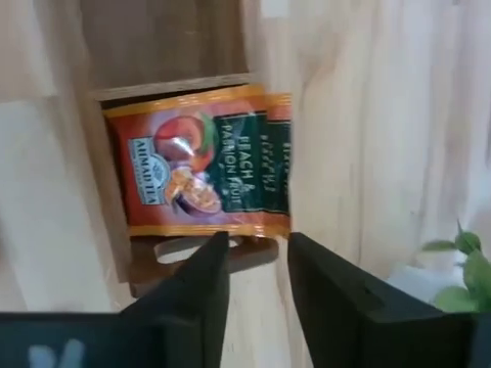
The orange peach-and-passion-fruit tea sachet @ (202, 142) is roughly 73 mm across.
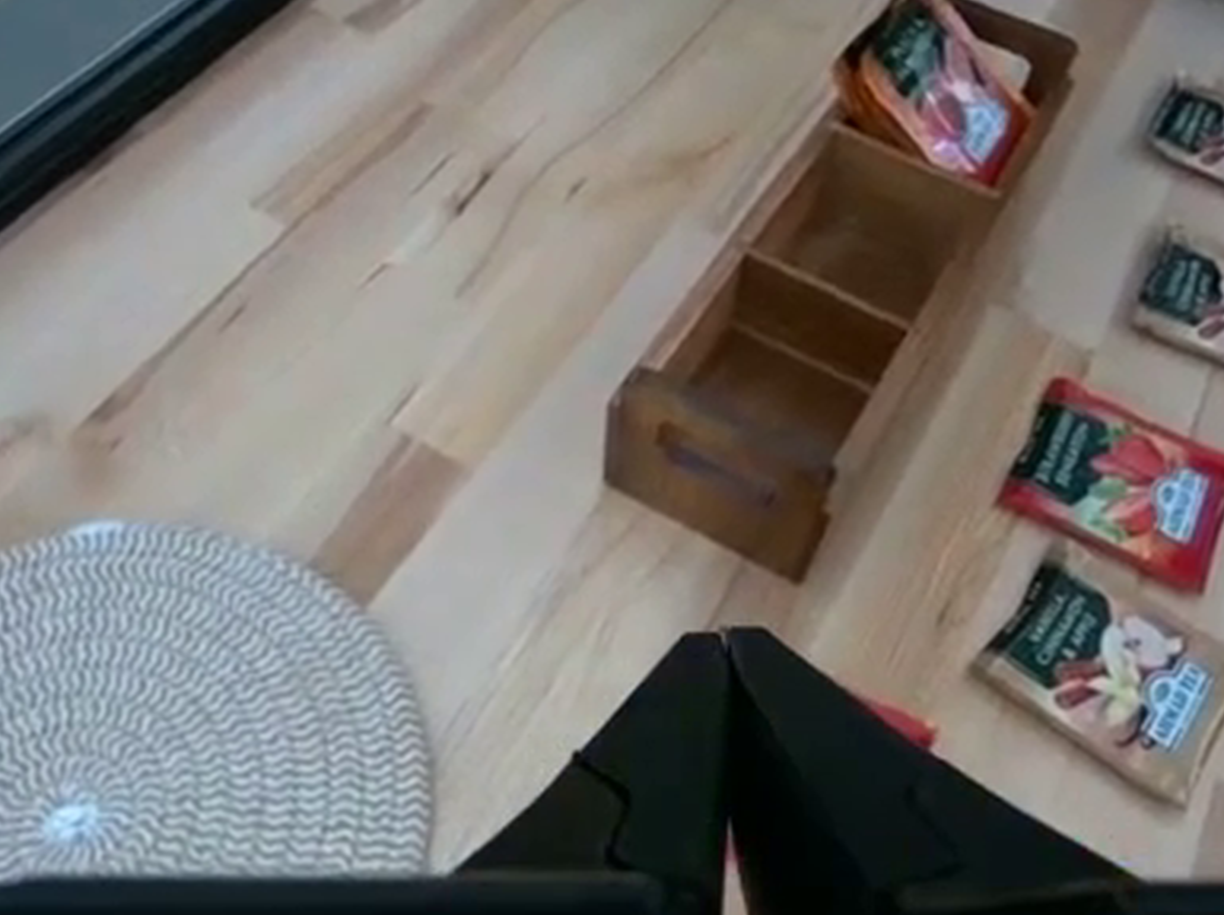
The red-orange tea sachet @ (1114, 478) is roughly 73 mm across.
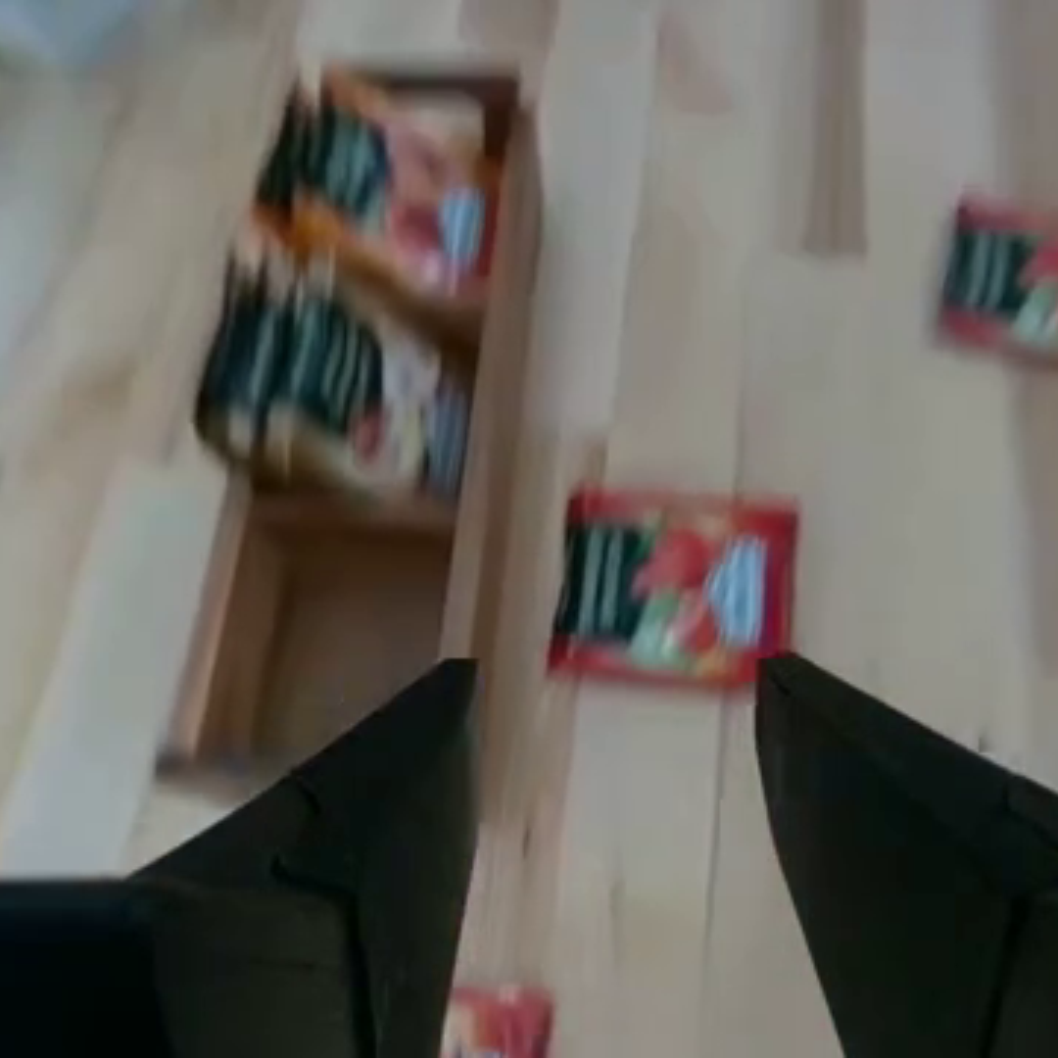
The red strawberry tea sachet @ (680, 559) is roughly 71 mm across.
